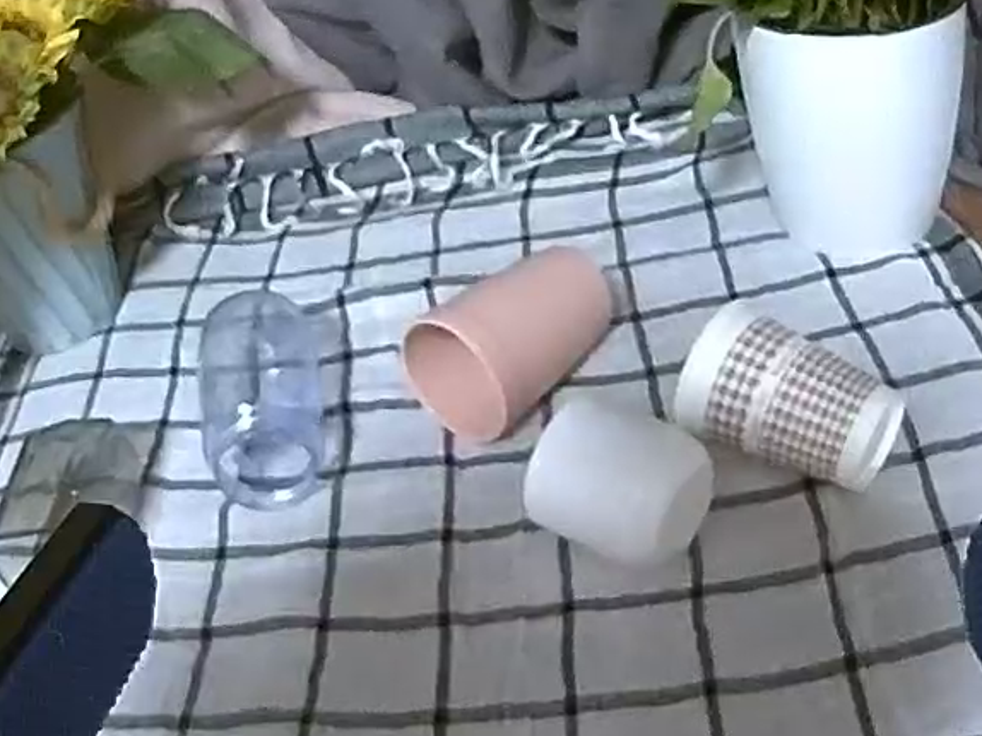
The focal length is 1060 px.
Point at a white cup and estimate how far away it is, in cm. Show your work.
Pixel: (611, 480)
Edge pixels: (536, 443), (702, 520)
Span in pixels = sqrt((702 - 536)**2 + (520 - 443)**2) = 183 px
Physical span ~ 8.0 cm
Distance from the camera = focal length * physical span / span in pixels = 1060 * 8.0 / 183 = 46.3 cm
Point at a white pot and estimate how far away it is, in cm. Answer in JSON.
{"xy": [849, 117], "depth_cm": 56.2}
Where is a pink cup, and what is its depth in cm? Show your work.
Pixel: (526, 326)
Edge pixels: (427, 409), (587, 256)
Span in pixels = sqrt((587 - 427)**2 + (409 - 256)**2) = 221 px
Physical span ~ 12.0 cm
Distance from the camera = focal length * physical span / span in pixels = 1060 * 12.0 / 221 = 57.6 cm
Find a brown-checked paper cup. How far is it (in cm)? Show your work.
Pixel: (755, 387)
Edge pixels: (691, 350), (884, 457)
Span in pixels = sqrt((884 - 691)**2 + (457 - 350)**2) = 221 px
Physical span ~ 10.1 cm
Distance from the camera = focal length * physical span / span in pixels = 1060 * 10.1 / 221 = 48.4 cm
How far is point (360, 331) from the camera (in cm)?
64.6
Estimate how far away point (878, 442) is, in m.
0.45
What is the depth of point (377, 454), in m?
0.55
